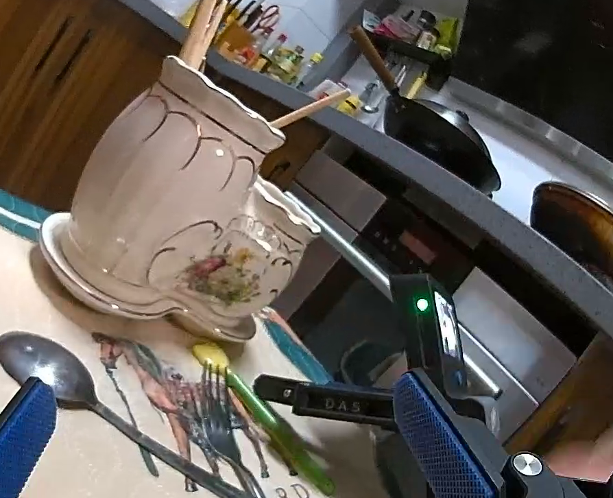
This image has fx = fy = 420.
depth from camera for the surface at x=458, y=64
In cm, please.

About 121.3 cm

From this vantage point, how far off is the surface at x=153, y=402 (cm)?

About 20.3 cm

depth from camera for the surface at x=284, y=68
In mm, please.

About 1449 mm

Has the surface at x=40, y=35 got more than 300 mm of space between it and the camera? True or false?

True

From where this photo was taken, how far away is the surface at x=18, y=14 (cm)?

About 67.9 cm

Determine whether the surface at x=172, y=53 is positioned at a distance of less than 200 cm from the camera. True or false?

True

